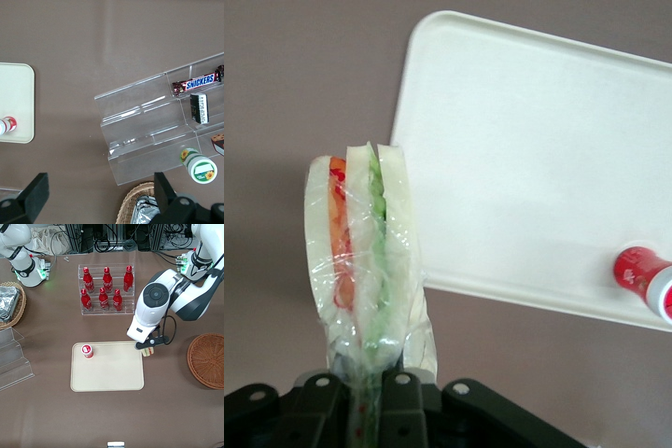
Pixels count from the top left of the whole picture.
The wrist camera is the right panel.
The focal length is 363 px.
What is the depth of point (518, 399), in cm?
43.4
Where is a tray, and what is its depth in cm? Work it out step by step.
Position in the image: (542, 168)
Opposite edges: (538, 307), (587, 44)
Size in pixels = √((587 - 538)² + (307 - 44)²) = 268 px
Actual size ≈ 27.1 cm
Distance from the camera = focal length · actual size / size in pixels = 363 · 27.1 / 268 = 36.7 cm
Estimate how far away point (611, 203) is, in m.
0.38
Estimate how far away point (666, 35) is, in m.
0.34
